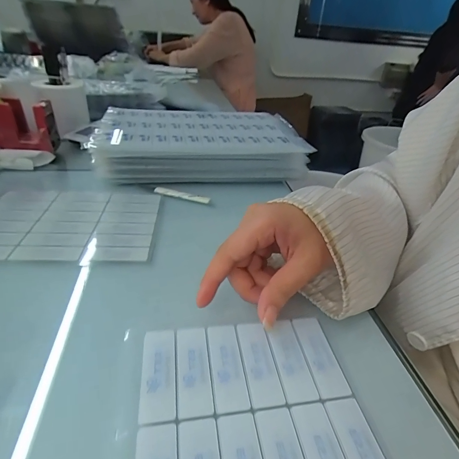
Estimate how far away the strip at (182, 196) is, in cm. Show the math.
Edge pixels: (154, 189), (210, 201)
Physical size ~ 7.3 cm
Size in pixels = sqrt((210 - 154)**2 + (201 - 189)**2) = 57 px
Focal length ~ 310 px
Distance from the camera = focal length * physical size / size in pixels = 310 * 7.3 / 57 = 39.7 cm
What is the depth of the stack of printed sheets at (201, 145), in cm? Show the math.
Edge pixels: (88, 145), (312, 146)
Physical size ~ 35.8 cm
Size in pixels = sqrt((312 - 88)**2 + (146 - 145)**2) = 224 px
Distance from the camera = focal length * physical size / size in pixels = 310 * 35.8 / 224 = 49.5 cm
